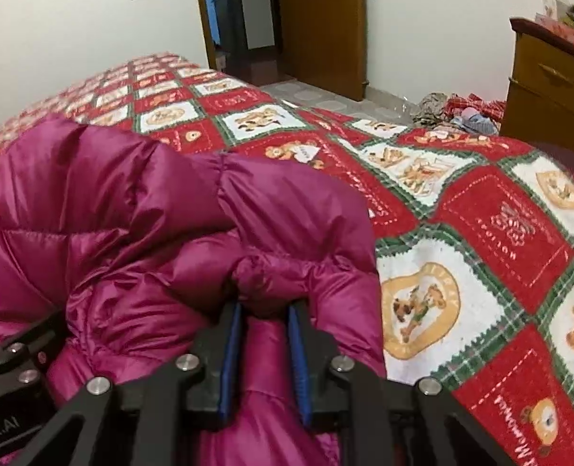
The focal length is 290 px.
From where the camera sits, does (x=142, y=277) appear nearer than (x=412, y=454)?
No

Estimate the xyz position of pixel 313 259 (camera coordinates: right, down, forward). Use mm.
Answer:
(13, 12, 137)

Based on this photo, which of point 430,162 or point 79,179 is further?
point 430,162

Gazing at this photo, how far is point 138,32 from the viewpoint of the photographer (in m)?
1.447

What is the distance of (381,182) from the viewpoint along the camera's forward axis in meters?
0.207

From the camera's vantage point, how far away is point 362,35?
1693 millimetres

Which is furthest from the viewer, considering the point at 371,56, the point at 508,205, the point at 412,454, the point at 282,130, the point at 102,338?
the point at 371,56

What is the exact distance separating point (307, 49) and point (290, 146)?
8.476ft

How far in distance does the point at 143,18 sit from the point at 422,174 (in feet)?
7.015

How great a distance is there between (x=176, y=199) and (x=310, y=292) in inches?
2.74

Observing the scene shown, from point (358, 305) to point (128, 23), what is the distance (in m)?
2.196

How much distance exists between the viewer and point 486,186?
166mm

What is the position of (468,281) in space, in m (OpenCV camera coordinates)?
(0.088, 0.023, 0.119)

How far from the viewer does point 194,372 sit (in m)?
0.070

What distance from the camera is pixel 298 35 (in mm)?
2268

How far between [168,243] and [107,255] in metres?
0.030

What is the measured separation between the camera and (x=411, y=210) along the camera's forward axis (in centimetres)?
18.1

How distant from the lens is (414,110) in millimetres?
1674

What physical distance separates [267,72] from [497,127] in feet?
7.822

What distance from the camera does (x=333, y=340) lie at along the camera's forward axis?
0.092 m

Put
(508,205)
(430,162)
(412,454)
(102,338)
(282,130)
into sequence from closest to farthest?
(412,454), (102,338), (508,205), (430,162), (282,130)

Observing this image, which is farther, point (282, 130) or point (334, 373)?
point (282, 130)

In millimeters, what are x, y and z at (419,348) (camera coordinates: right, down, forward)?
(58, 49, 109)
